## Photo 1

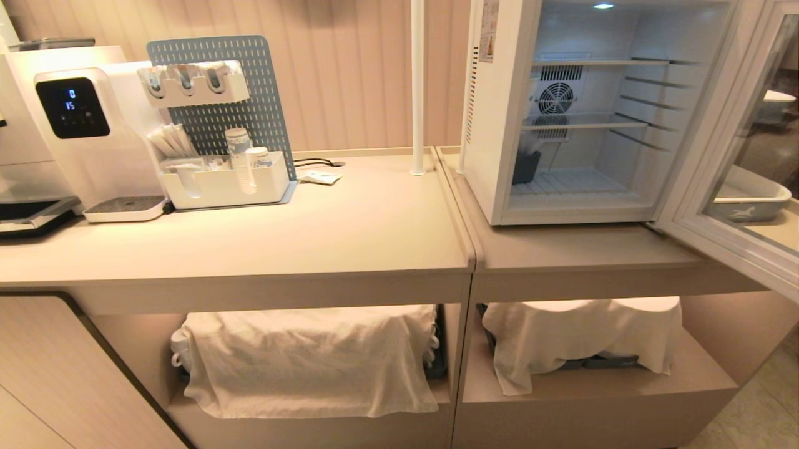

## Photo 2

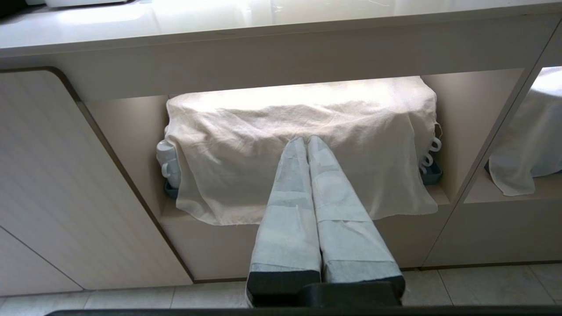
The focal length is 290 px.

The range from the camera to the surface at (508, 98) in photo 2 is 54.9 centimeters.
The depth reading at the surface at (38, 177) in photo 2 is 63.7 centimeters.
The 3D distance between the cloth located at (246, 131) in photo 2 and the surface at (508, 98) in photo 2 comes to 57.7 centimeters.
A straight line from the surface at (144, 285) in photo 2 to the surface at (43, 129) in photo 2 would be 70.3 centimeters long.
